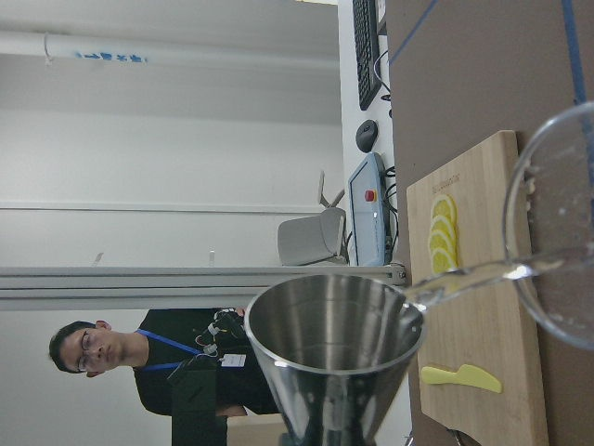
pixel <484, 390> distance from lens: 45.6 centimeters
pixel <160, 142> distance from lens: 268.4 centimeters
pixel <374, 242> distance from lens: 108.8 centimeters
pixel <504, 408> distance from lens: 42.6 centimeters
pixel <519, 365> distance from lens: 40.5 centimeters
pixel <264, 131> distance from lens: 279.5 centimeters
